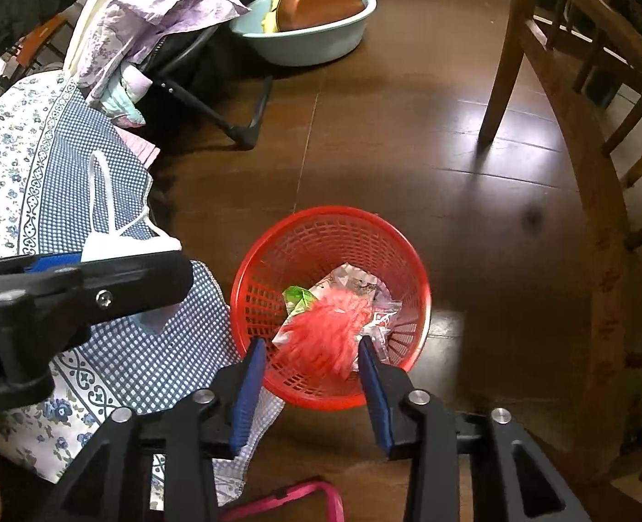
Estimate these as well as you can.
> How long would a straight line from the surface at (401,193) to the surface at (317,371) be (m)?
0.33 meters
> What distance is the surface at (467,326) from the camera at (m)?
0.40 meters
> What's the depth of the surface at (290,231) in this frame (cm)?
32 centimeters
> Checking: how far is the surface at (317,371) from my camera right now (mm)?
321 millimeters
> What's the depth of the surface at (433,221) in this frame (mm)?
456 millimeters
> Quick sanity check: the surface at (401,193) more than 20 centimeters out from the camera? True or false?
True
